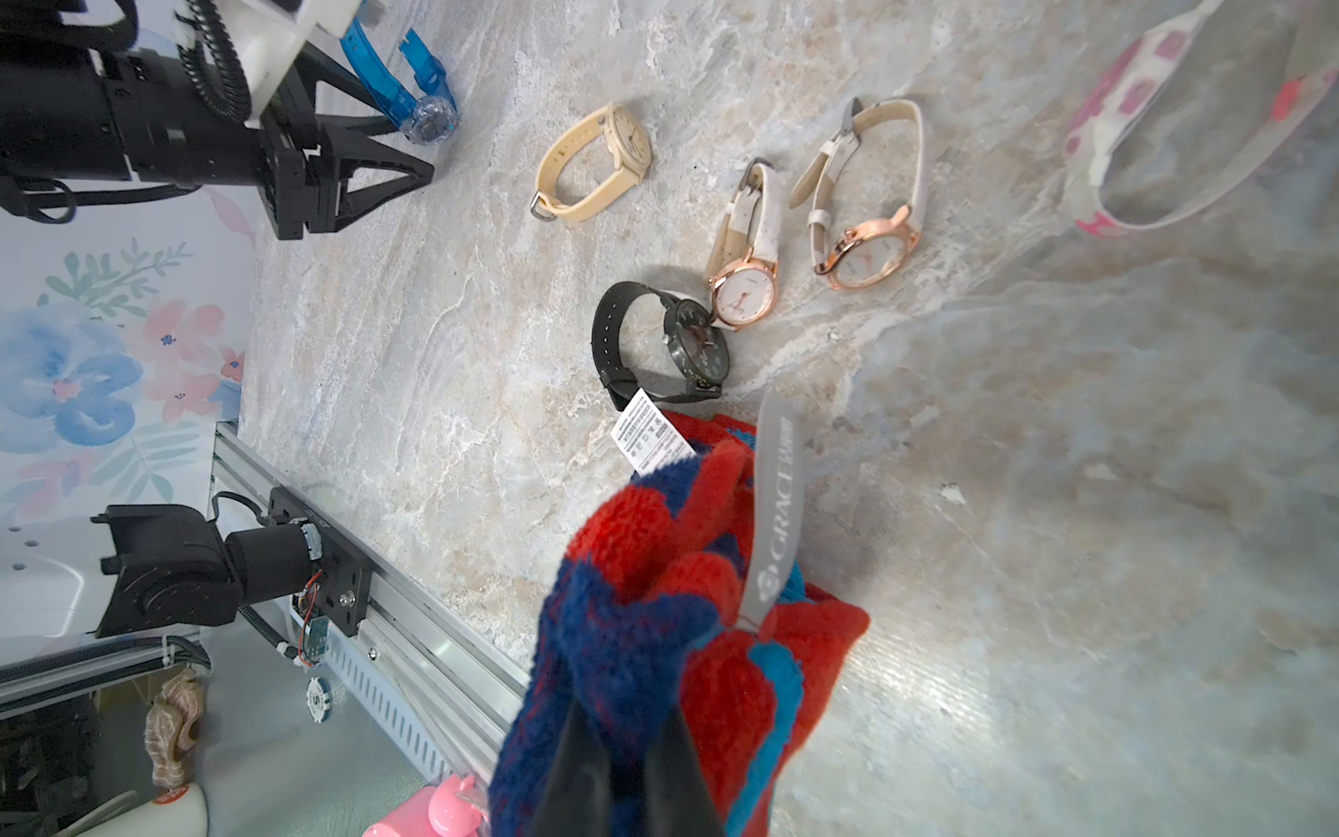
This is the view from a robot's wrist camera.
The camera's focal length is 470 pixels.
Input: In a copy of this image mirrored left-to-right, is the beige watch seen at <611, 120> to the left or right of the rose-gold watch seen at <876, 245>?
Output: right
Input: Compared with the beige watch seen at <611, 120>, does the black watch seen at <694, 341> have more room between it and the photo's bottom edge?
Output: no
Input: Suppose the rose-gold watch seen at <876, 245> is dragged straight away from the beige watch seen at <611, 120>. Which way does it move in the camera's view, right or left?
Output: right
